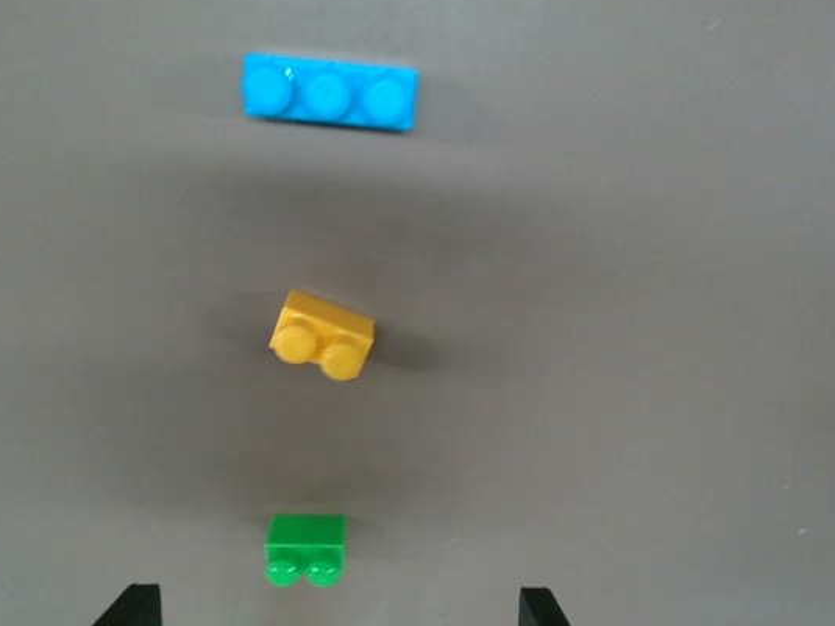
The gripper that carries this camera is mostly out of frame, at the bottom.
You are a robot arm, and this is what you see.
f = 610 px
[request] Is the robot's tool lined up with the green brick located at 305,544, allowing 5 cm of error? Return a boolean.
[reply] false
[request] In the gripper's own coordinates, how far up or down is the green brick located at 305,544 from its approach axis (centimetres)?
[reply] down by 10
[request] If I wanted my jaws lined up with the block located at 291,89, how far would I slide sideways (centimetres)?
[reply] left by 4
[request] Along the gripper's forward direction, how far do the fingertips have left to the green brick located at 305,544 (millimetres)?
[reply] 310
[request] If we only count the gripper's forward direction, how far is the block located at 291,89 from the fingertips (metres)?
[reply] 0.17
